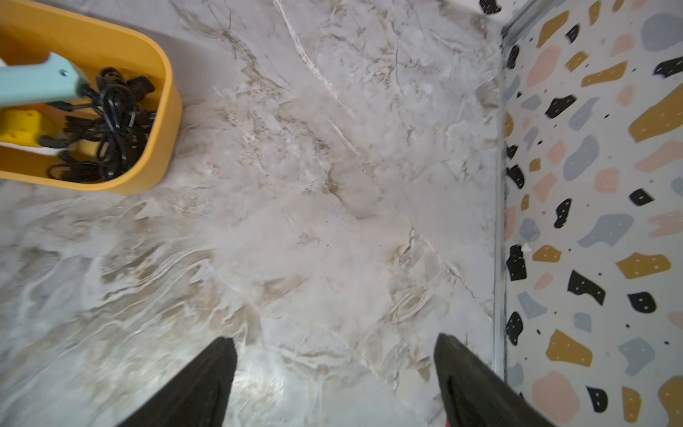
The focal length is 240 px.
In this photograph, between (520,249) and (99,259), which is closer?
(99,259)

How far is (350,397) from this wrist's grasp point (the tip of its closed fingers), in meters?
0.26

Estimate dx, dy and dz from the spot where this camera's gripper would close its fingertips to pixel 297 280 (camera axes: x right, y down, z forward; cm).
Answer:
(-5.0, 3.0, 21.0)

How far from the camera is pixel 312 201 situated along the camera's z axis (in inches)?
12.85

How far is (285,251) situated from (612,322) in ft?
1.34

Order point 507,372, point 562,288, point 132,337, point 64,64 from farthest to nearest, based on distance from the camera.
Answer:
point 507,372
point 562,288
point 132,337
point 64,64

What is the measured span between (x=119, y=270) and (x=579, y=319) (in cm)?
57.3

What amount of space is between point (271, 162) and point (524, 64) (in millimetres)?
525

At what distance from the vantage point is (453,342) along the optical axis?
87 millimetres

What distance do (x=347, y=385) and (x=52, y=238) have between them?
36.7cm

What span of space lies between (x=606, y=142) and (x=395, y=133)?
281 millimetres

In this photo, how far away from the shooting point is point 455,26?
1.440 feet

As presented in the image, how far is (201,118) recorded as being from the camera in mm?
312

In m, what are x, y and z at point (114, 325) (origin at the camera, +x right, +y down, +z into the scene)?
(-0.237, 0.113, 0.256)

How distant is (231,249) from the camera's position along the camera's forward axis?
11.57 inches

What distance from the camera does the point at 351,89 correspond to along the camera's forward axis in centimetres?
36.8

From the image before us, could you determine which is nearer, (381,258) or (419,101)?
(381,258)

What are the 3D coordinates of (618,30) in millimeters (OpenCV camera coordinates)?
(394, -236, 333)

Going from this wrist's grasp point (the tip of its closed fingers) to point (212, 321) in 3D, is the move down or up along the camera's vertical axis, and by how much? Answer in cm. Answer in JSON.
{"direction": "down", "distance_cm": 6.7}

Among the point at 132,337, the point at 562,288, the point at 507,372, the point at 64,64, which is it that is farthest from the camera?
the point at 507,372

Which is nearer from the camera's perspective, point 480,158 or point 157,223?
point 157,223

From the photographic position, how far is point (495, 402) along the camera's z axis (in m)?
0.06

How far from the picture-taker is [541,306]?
365 millimetres

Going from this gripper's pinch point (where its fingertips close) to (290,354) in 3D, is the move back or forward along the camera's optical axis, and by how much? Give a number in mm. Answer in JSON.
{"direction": "forward", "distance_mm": 194}

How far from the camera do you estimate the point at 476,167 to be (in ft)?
1.30

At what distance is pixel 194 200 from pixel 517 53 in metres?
0.65

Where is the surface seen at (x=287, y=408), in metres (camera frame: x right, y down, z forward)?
(-0.057, 0.214, 0.279)
